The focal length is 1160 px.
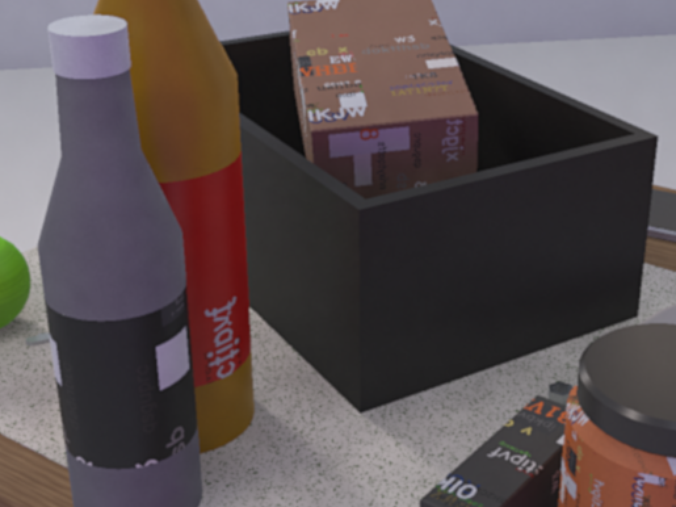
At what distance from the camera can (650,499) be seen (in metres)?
0.40

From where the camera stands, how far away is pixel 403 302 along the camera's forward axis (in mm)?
609

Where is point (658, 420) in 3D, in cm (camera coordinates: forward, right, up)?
(38.9, 10.9, -5.7)

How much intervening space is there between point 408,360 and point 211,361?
4.41 inches

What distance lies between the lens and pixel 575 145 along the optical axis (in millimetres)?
712

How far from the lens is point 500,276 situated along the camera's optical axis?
638 mm

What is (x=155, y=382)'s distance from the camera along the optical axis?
50.8 centimetres

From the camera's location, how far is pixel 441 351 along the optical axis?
63.7cm

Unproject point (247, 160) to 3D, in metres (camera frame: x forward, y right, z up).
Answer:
(0.680, -0.052, 0.054)

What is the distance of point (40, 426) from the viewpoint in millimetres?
622

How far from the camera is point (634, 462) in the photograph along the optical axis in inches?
15.65

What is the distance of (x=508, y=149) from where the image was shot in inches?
30.53

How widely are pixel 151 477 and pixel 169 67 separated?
0.18 metres

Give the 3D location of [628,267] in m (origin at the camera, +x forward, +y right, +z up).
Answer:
(0.689, 0.174, -0.008)

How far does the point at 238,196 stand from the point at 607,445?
23.1 cm
